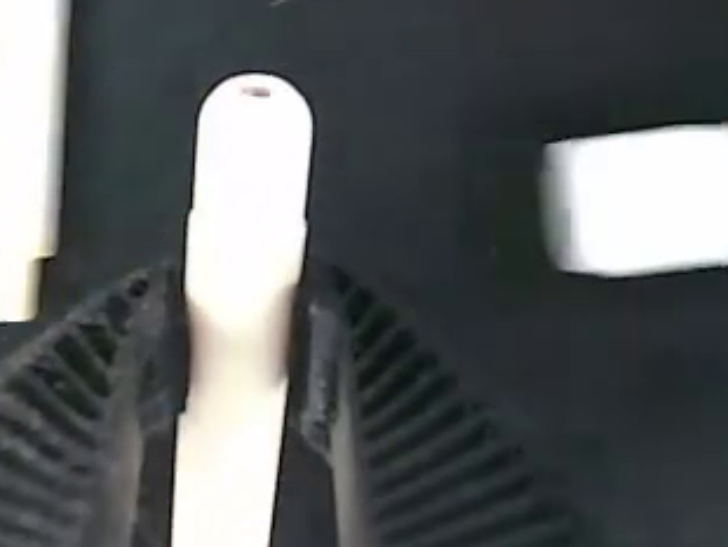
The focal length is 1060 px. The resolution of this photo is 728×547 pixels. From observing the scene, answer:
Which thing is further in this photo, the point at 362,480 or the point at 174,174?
the point at 174,174

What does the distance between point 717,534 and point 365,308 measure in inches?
2.89

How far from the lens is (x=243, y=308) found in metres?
0.136

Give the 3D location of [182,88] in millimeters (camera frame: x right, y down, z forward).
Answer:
(-25, -25, 143)

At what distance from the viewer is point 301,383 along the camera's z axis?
132 mm

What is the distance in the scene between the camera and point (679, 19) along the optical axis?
0.461 ft

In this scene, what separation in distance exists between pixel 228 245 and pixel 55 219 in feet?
0.105

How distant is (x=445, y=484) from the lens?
102mm

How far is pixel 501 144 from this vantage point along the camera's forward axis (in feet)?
0.480

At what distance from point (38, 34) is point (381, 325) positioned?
6.0 centimetres

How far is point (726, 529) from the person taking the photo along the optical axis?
0.167m

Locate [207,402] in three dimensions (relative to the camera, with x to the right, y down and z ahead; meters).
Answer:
(-0.020, 0.017, 0.140)

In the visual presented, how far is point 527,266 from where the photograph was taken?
153 millimetres

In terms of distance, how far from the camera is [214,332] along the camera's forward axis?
137 millimetres

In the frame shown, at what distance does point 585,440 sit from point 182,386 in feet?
0.206

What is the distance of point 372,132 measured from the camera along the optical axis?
0.477 feet

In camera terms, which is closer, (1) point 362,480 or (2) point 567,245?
(1) point 362,480

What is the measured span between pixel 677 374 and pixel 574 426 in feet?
0.055

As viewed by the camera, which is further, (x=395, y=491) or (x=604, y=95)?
(x=604, y=95)

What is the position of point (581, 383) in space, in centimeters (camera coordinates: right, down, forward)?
(3.2, 1.6, 15.9)
